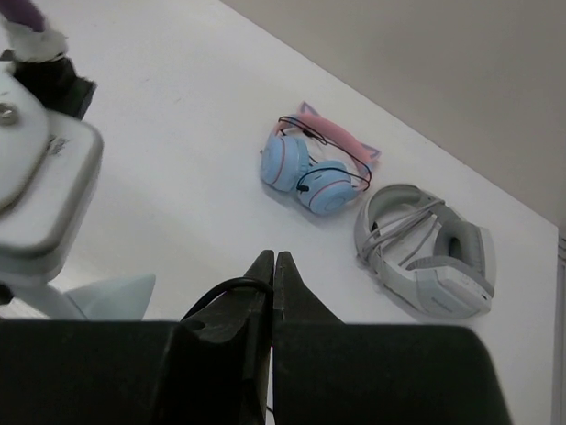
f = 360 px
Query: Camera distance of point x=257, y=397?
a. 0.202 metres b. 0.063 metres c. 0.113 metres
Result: b
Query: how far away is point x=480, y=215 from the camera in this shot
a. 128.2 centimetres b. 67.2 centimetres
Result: b
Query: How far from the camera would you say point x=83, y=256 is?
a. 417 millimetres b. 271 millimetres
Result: a
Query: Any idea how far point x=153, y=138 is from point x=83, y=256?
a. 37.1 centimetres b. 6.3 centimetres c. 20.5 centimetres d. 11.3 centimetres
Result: c
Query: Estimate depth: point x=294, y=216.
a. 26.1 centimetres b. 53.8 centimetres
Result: b
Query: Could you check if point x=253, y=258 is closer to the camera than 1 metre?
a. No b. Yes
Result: b
